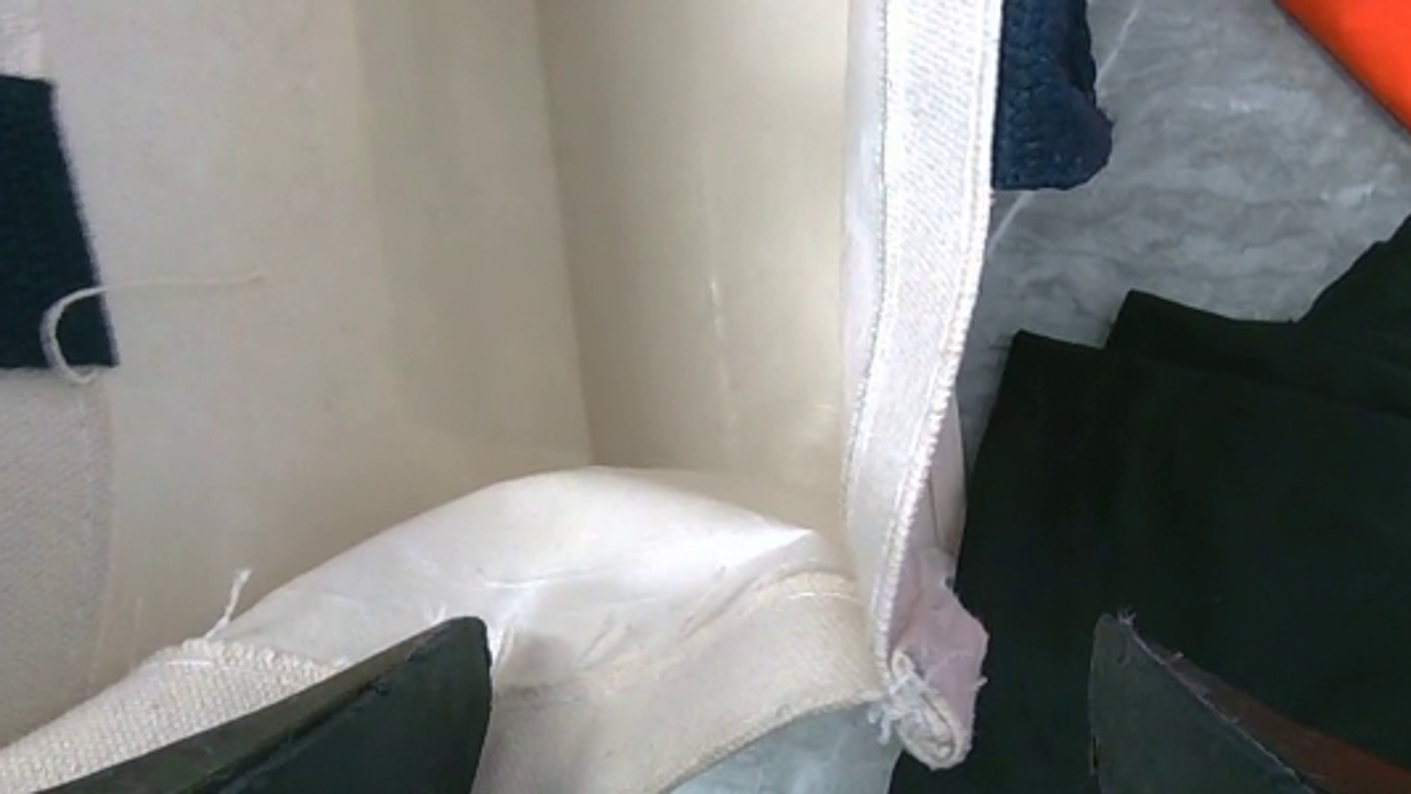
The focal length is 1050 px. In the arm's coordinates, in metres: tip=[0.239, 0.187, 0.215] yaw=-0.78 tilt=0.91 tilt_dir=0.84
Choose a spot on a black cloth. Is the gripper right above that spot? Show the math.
Black cloth: pixel (1377, 522)
Where the gripper would land: (783, 648)
Error right in the image ≈ 0.159 m
Error up in the image ≈ 0.022 m
Image right, in the arm's axes = (cos(yaw), sin(yaw)) = (cos(-0.78), sin(-0.78)) = (0.711, -0.703)
Image up, in the arm's axes = (-sin(yaw), cos(yaw)) = (0.703, 0.711)
Move = error right * image right + error up * image up = 0.159 * (0.711, -0.703) + 0.022 * (0.703, 0.711) = (0.129, -0.096) m
Goal = tip + move = (0.239, 0.187) + (0.129, -0.096) = (0.368, 0.091) m
Length of the move = sqrt(0.129^2 + (-0.096)^2) = 0.161 m
Lined up (within 0.02 m)? 0.161 >= 0.02, so no
